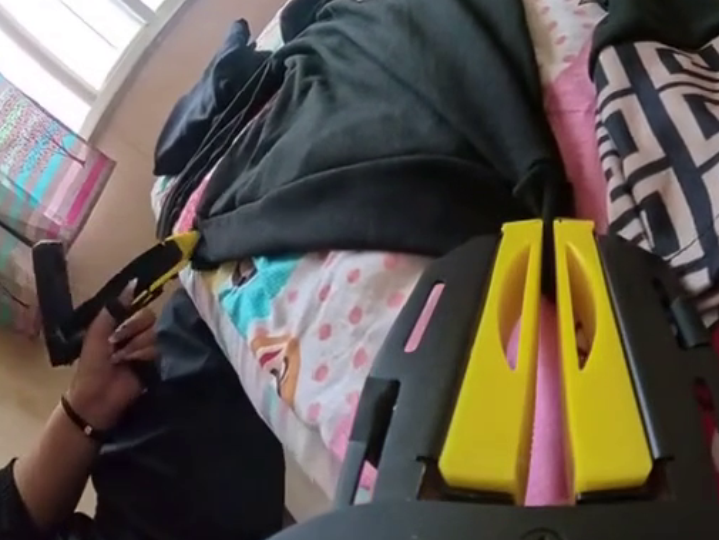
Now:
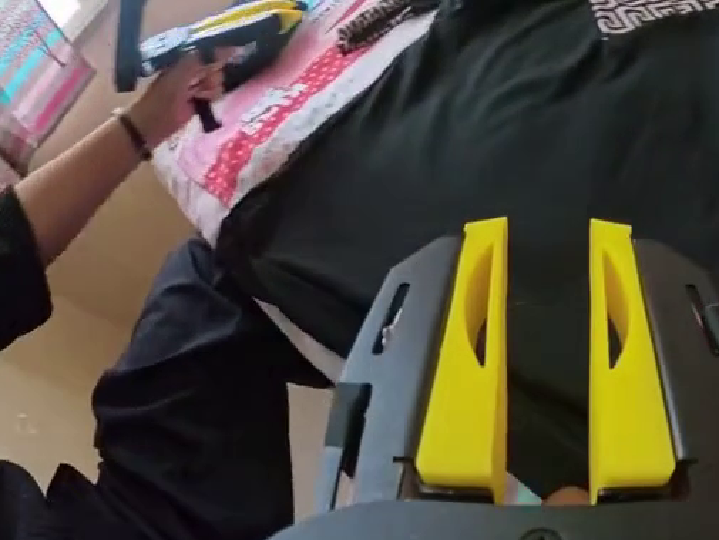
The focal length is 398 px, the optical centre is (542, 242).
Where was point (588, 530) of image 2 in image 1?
on the gripper
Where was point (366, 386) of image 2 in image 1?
on the gripper
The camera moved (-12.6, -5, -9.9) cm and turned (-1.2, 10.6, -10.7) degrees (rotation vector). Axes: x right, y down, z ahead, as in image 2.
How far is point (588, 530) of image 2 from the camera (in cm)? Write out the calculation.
Match in image 1: it moves with the camera, so can't triangulate
Estimated depth: about 4.6 cm
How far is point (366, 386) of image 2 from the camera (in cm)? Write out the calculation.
Match in image 1: it moves with the camera, so can't triangulate
Estimated depth: about 7.2 cm
